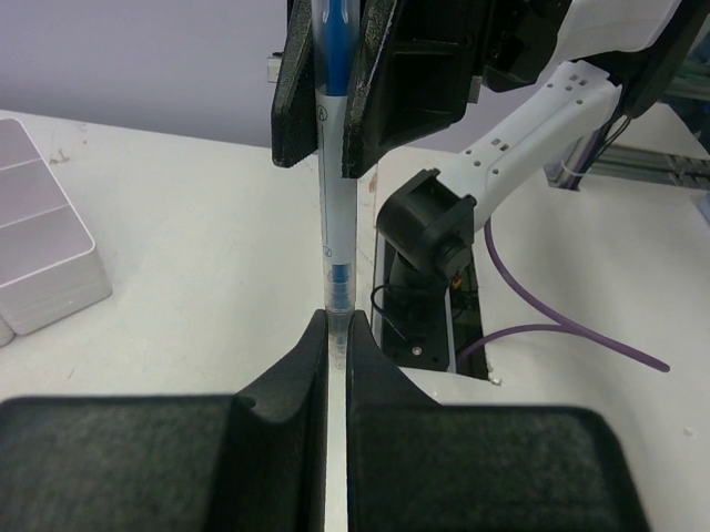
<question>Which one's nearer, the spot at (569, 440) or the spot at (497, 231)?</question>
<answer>The spot at (569, 440), it seems.</answer>
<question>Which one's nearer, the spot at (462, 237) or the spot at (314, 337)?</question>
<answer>The spot at (314, 337), it seems.</answer>
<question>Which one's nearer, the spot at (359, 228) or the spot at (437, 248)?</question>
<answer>The spot at (437, 248), it seems.</answer>
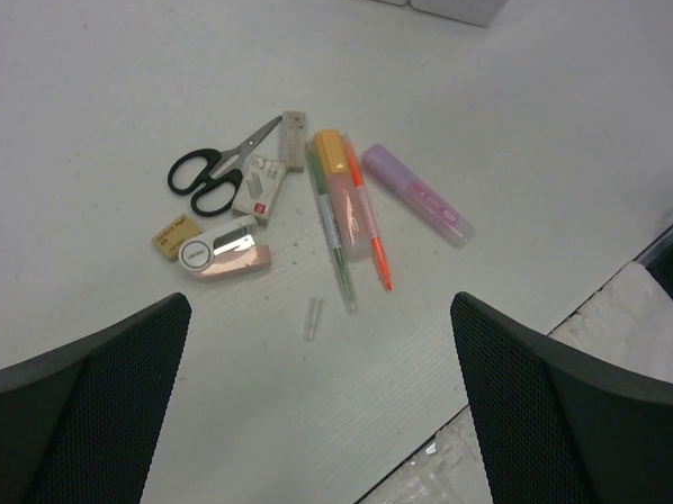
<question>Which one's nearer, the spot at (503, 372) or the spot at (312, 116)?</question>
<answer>The spot at (503, 372), it seems.</answer>
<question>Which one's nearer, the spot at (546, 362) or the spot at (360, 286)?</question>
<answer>The spot at (546, 362), it seems.</answer>
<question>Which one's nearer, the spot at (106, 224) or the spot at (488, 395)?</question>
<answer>The spot at (488, 395), it seems.</answer>
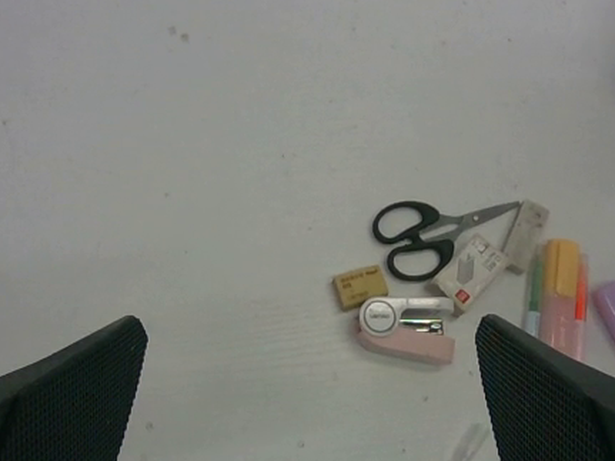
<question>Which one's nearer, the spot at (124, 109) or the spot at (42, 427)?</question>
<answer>The spot at (42, 427), it seems.</answer>
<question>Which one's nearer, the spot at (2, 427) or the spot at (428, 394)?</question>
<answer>The spot at (2, 427), it seems.</answer>
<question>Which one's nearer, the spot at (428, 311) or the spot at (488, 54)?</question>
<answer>The spot at (428, 311), it seems.</answer>
